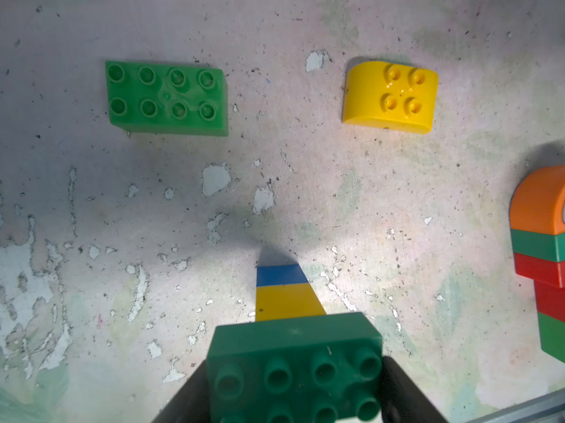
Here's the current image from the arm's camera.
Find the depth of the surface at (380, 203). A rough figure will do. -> 17 centimetres
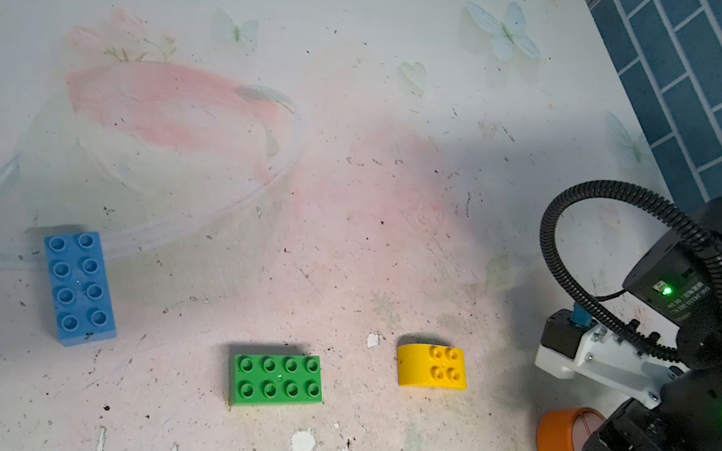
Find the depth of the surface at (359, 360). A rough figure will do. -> 33 centimetres
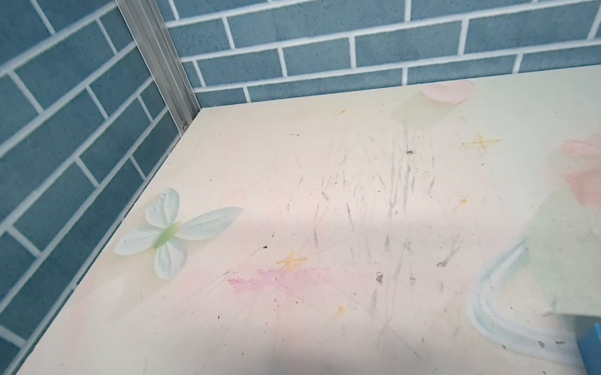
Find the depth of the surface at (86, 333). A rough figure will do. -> 22 centimetres
